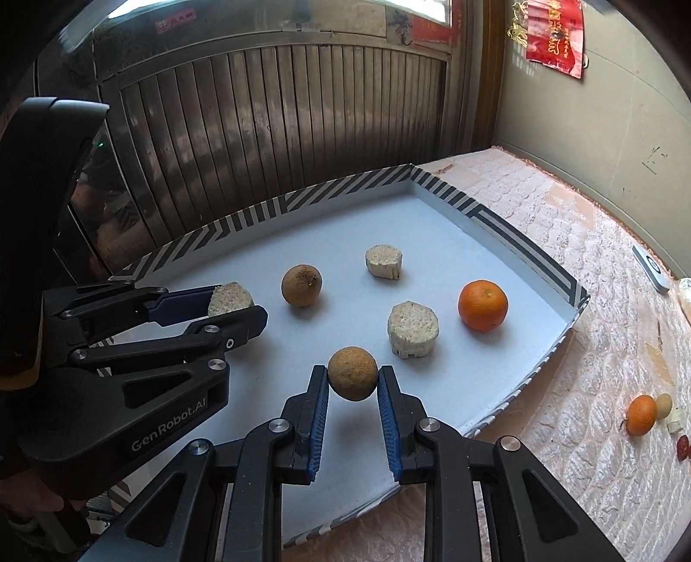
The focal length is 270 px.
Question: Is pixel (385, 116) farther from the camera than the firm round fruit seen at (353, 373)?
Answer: Yes

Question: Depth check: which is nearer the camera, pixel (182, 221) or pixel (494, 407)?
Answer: pixel (494, 407)

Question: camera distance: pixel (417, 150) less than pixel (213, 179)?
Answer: No

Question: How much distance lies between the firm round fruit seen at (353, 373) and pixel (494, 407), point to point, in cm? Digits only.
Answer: 9

